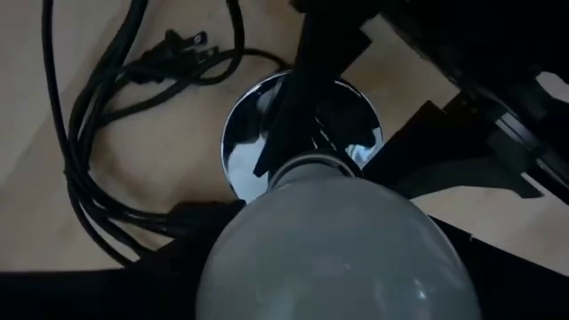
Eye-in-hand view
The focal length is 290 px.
Input: Sorting objects by depth in ascending order, with depth measured from the camera, which comes first, the frosted bulb near x=329, y=240 or the round silver socket disc near x=244, y=133?
1. the round silver socket disc
2. the frosted bulb
Output: 2
Input: Suppose a radar at the camera lens pinged once. Would the echo off the round silver socket disc near x=244, y=133 arrive after the echo off the frosted bulb near x=329, y=240?
1. yes
2. no
Output: 1
Input: With y measured upward from the image's bottom edge, is the y of the frosted bulb near x=329, y=240 greater than the y of the round silver socket disc near x=244, y=133?
1. no
2. yes
Output: 1
Input: If this photo were flipped upside down, would the round silver socket disc near x=244, y=133 appear above the frosted bulb near x=329, y=240?
1. no
2. yes
Output: 1
